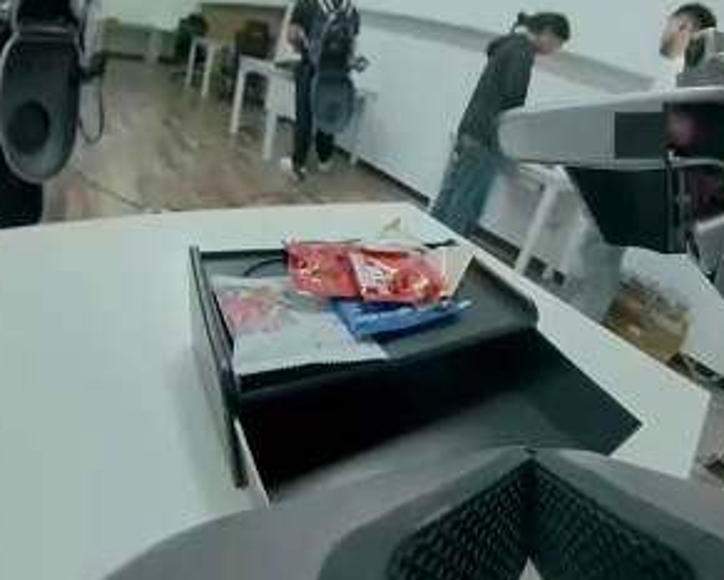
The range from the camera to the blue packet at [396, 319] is twenty-eight centimetres.
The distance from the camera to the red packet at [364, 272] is thirty-one centimetres.
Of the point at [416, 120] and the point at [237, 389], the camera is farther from the point at [416, 120].
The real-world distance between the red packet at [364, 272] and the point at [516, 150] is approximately eighteen centimetres.
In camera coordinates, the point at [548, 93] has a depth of two hundred thirteen centimetres.
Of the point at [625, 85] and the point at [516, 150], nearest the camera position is the point at [516, 150].
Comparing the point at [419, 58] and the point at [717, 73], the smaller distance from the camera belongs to the point at [717, 73].
